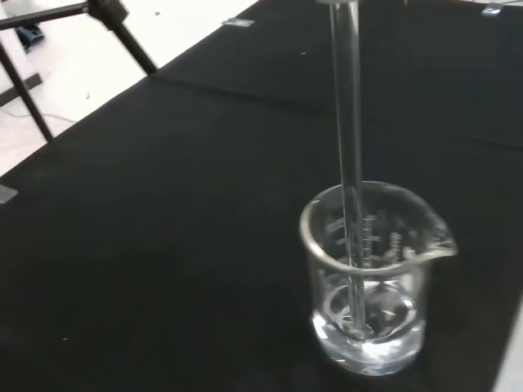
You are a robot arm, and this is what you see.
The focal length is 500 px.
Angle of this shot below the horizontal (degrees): 40 deg
